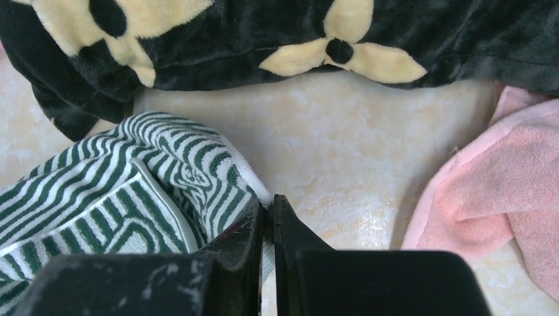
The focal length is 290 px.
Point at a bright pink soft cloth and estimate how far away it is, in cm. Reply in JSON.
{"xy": [488, 203], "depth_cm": 26.6}
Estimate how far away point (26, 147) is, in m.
0.37
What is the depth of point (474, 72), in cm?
27.2
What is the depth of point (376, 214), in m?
0.31
